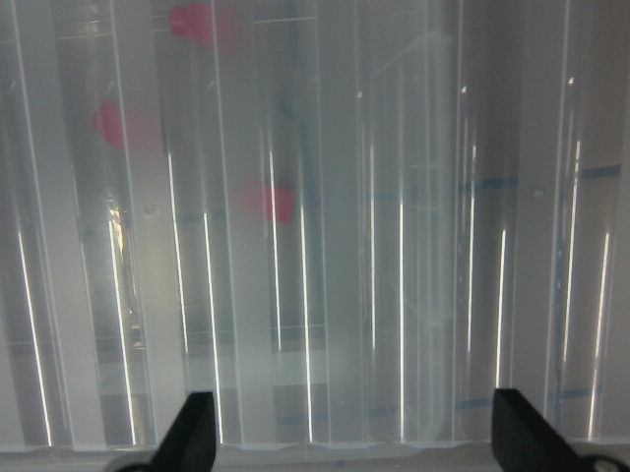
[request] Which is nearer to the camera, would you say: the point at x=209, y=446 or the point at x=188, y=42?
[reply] point at x=209, y=446
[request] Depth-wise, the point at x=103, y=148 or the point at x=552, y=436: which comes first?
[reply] point at x=552, y=436
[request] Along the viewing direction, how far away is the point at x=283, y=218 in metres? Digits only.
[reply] 0.308
